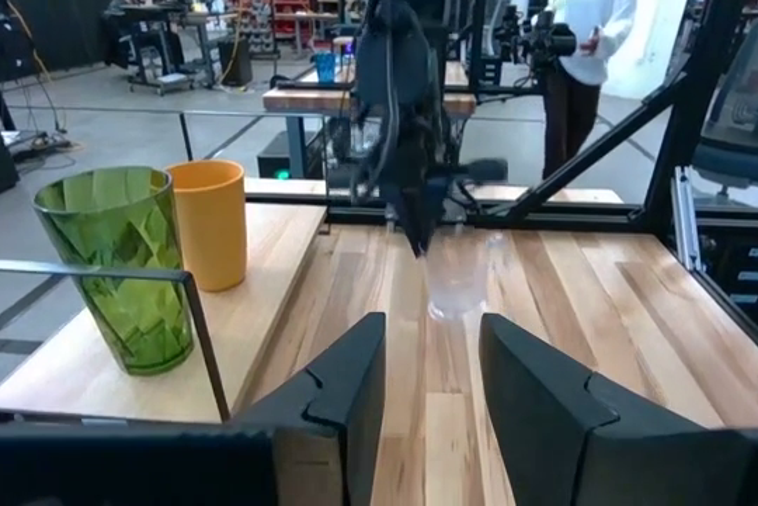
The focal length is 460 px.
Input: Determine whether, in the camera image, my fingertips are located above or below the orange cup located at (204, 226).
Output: below
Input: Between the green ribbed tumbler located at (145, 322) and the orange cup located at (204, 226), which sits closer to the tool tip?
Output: green ribbed tumbler
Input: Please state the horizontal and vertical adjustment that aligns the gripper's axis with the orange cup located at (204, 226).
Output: left 7.8 inches, down 2.6 inches
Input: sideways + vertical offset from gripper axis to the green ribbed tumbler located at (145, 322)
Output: left 8.3 inches, down 4.5 inches
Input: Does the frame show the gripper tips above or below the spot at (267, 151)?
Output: below
